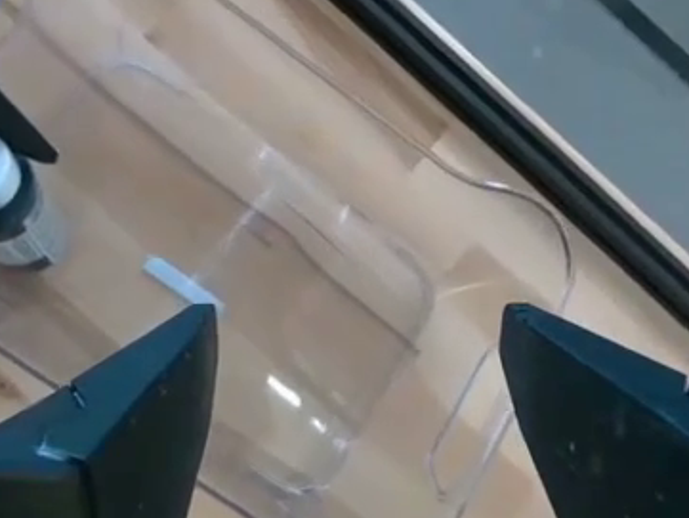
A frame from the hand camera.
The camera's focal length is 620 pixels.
How much distance separates the camera from the box at <283, 276>?
Answer: Its depth is about 335 millimeters.
pixel <180, 492> further than 50 millimeters from cam
Answer: yes
Would pixel <684, 33> be farther from the viewpoint than pixel <642, 283>?
Answer: yes
